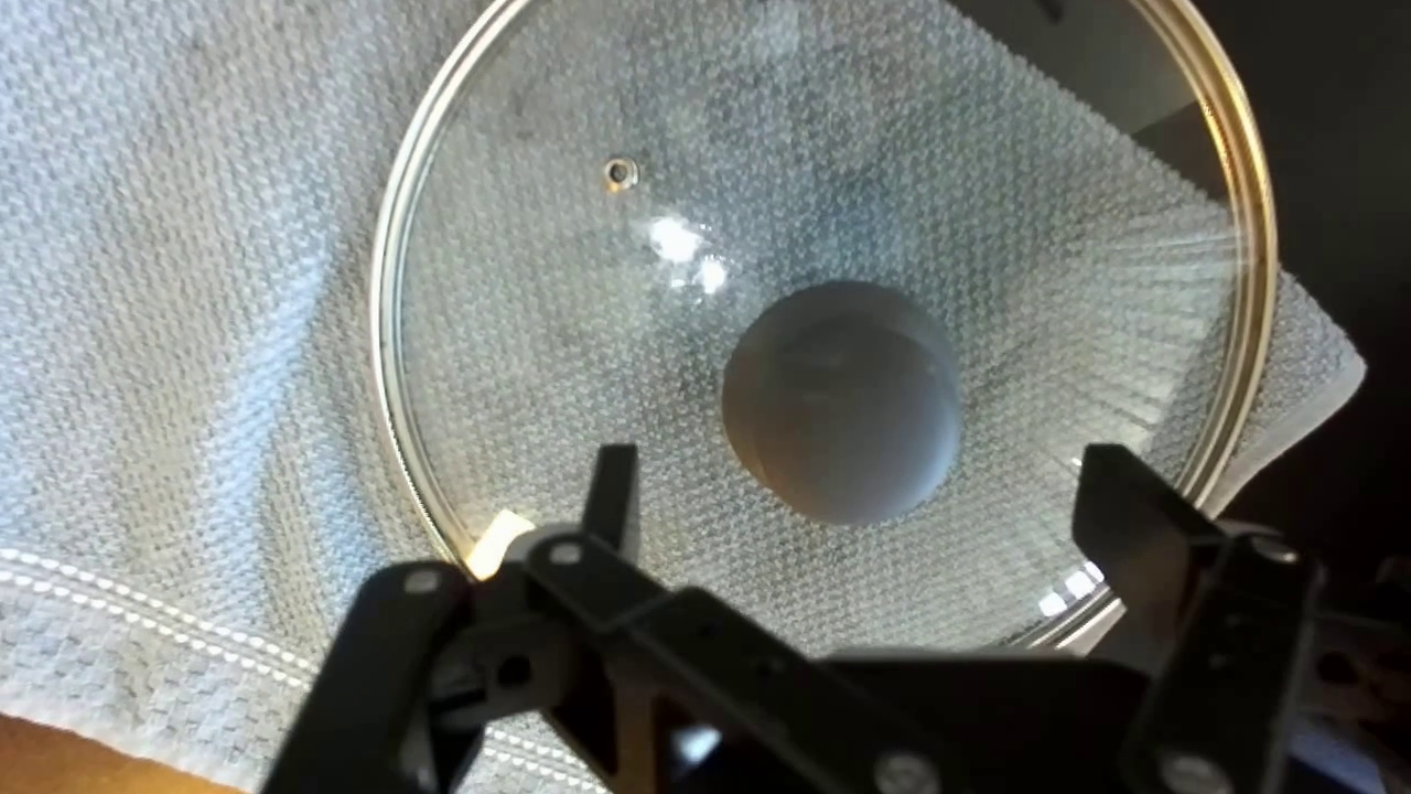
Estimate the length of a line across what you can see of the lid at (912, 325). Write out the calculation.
Real size ≈ 26.9 cm
Edges: (373, 325), (1268, 325)
Size in pixels = 1268 - 373 = 895 px
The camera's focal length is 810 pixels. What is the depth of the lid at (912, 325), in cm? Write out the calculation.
Depth = focal length × real size / size in pixels = 810 × 26.9 / 895 = 24.3 cm
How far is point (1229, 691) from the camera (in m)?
0.082
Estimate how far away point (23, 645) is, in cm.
26.4
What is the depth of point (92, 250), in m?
0.231
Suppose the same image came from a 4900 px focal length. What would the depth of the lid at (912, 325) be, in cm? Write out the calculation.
Depth = focal length × real size / size in pixels = 4900 × 26.9 / 895 = 147.3 cm
